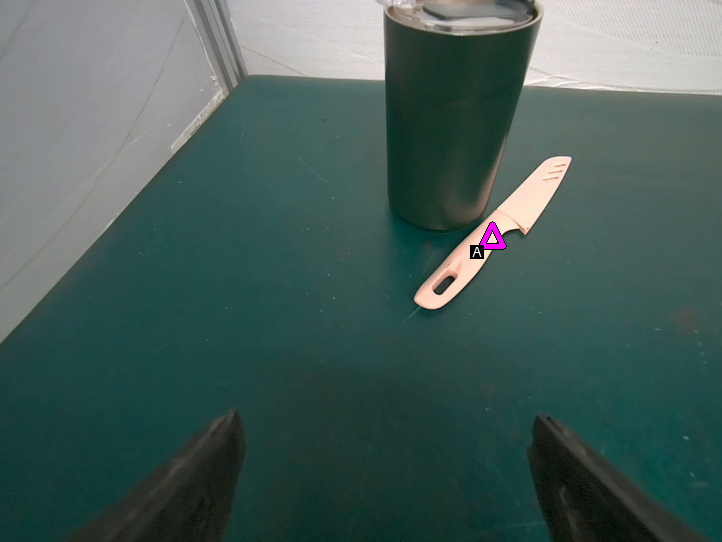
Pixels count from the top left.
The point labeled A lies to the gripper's right.
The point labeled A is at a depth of two hundred fourteen millimetres.
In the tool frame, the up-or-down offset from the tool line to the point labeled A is nine millimetres up.
